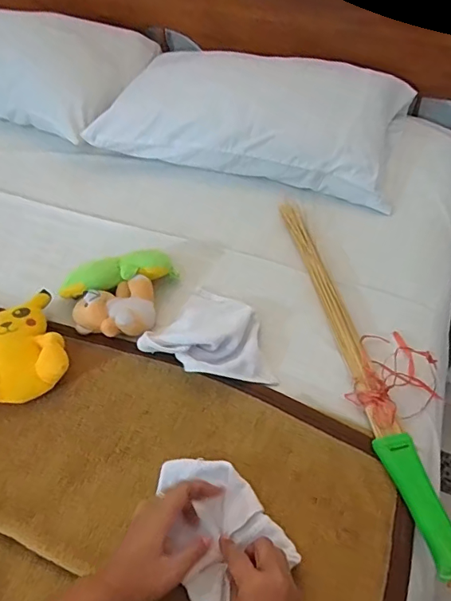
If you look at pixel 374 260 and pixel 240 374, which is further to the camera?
pixel 374 260

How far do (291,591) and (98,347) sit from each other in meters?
0.414

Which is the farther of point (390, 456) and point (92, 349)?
point (92, 349)

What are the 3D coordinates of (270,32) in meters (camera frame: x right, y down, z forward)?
(0.116, -0.693, 1.237)

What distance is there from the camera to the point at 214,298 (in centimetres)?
78.0

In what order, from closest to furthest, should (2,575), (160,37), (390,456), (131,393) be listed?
(2,575) → (390,456) → (131,393) → (160,37)

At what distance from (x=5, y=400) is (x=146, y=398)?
0.179 m

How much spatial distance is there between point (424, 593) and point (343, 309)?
0.373m

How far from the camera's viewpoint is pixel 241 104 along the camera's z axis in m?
0.938

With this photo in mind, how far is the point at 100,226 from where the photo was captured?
2.957ft

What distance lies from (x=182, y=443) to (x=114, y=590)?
19.2cm

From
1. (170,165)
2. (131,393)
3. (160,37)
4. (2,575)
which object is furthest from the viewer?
(160,37)

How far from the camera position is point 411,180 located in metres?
1.002

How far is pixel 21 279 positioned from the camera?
90.7cm

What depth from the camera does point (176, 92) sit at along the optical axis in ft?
3.212

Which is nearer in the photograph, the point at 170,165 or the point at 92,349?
the point at 92,349

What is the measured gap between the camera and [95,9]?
4.154 ft

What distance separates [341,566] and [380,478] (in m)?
0.110

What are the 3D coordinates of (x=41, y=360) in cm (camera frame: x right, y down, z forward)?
(-24.5, 8.0, 63.9)

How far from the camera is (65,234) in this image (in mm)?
923

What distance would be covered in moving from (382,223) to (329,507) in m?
0.565

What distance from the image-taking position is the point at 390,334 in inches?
28.36

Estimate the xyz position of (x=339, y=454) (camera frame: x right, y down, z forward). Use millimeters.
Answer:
(139, 189, 585)
